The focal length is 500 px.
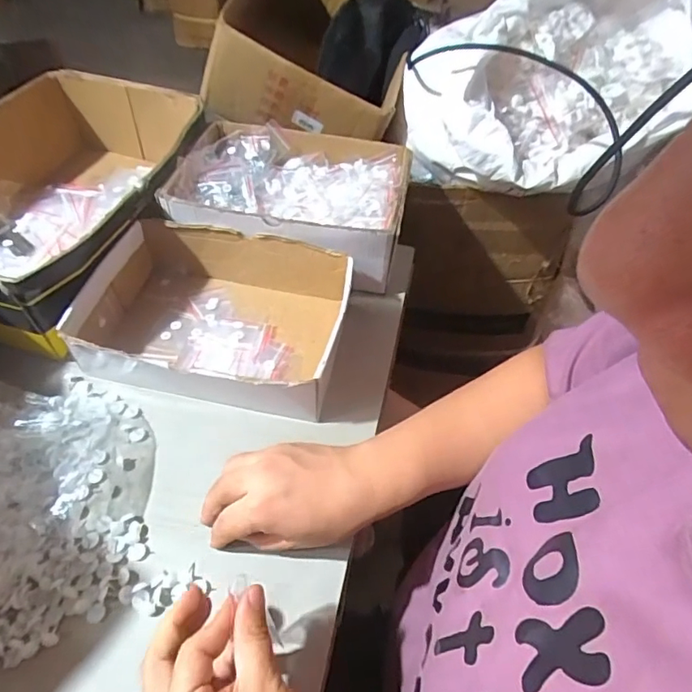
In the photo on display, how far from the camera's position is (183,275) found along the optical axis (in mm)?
561

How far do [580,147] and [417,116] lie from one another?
0.637ft

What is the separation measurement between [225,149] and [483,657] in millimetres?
565

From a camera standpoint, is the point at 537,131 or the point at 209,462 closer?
the point at 209,462

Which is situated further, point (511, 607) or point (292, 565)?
point (292, 565)

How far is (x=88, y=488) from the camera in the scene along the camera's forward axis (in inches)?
16.24

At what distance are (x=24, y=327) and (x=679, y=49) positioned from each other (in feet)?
2.468

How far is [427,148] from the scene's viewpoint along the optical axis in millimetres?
607

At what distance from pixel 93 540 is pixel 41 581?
0.040 meters

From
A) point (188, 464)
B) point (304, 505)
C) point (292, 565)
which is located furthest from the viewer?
point (188, 464)

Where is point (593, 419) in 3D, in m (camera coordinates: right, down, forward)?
(0.135, 0.040, 0.280)

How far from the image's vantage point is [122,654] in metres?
0.348

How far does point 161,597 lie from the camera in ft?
1.209

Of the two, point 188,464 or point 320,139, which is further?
point 320,139

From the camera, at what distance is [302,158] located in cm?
59.7

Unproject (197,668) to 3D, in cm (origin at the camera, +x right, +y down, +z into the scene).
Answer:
(-8.0, 17.3, 27.4)

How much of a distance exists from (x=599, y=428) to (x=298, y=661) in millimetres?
255

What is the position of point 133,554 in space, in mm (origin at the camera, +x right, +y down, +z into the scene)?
(-163, 159, 386)

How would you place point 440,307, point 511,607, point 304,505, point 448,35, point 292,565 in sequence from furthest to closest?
point 440,307 → point 448,35 → point 292,565 → point 304,505 → point 511,607

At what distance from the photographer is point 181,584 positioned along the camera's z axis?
37.5 cm

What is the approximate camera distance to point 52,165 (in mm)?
669

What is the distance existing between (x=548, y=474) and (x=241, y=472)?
0.681 feet

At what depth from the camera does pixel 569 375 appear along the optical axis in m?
0.370
